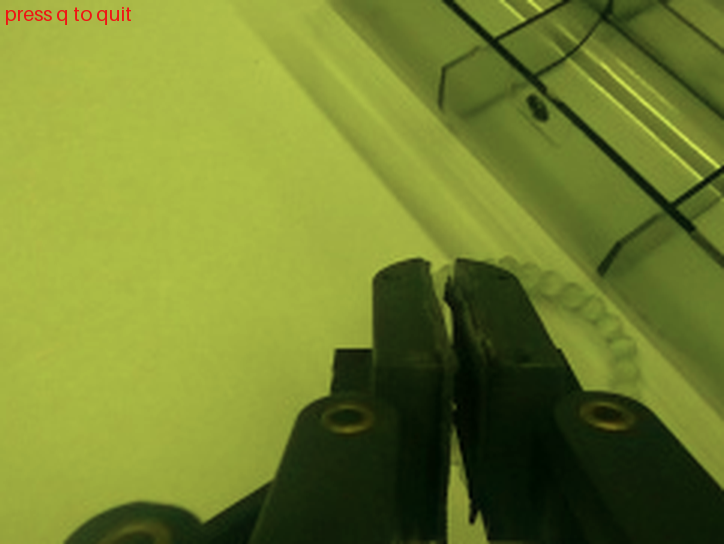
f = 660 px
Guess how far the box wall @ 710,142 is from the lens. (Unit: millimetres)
171
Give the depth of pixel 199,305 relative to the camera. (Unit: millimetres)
157
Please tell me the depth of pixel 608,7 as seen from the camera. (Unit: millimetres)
184
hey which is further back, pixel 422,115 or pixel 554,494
pixel 422,115
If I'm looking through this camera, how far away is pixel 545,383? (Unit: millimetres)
75
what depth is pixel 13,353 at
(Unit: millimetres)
153
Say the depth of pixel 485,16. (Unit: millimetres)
195
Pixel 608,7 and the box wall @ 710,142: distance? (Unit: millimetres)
49
